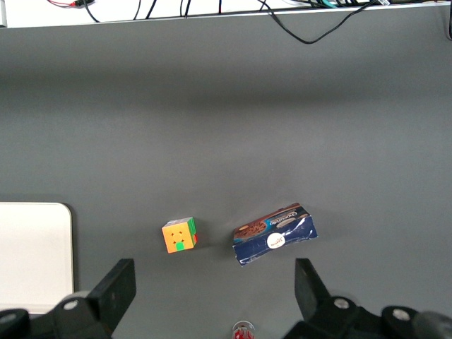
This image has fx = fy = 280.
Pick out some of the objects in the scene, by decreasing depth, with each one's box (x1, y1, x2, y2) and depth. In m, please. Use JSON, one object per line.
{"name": "toy puzzle cube", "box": [162, 217, 197, 253], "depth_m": 0.565}
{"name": "blue cookie box", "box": [233, 215, 318, 266], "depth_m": 0.521}

